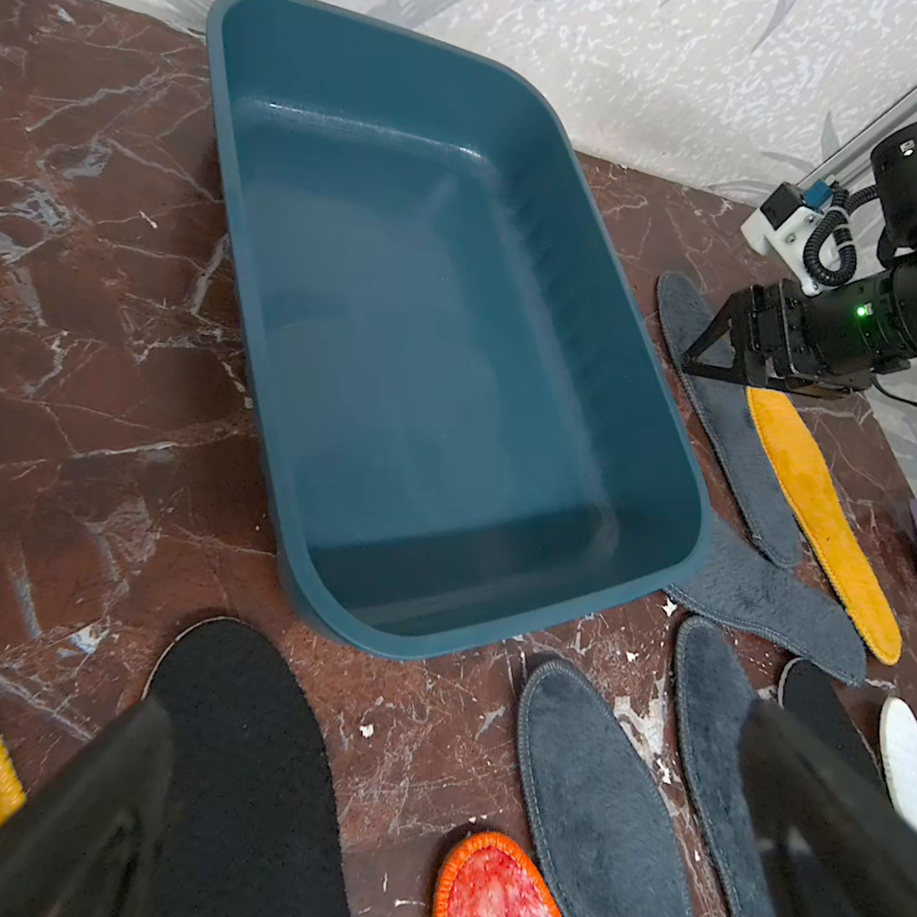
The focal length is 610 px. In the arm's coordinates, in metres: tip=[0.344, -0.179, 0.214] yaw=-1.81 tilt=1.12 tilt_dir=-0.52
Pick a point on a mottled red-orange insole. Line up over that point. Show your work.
Mottled red-orange insole: pixel (491, 894)
Where the gripper would land: (212, 783)
Gap right in the picture ≈ 0.126 m
Gap up in the picture ≈ -0.037 m
Picture right, in the arm's axes = (cos(yaw), sin(yaw)) = (cos(-1.81), sin(-1.81)) = (-0.237, -0.972)
Picture up, in the arm's axes = (-sin(yaw), cos(yaw)) = (0.972, -0.237)
Move = gap right × picture right + gap up × picture up = 0.126 × (-0.237, -0.972) + (-0.037) × (0.972, -0.237) = (-0.066, -0.114) m
Target = tip + move = (0.344, -0.179) + (-0.066, -0.114) = (0.278, -0.293) m
Length of the move = √((-0.066)² + (-0.114)²) = 0.132 m
Lined up to begin with (within 0.02 m)? 0.132 ≥ 0.02, so no
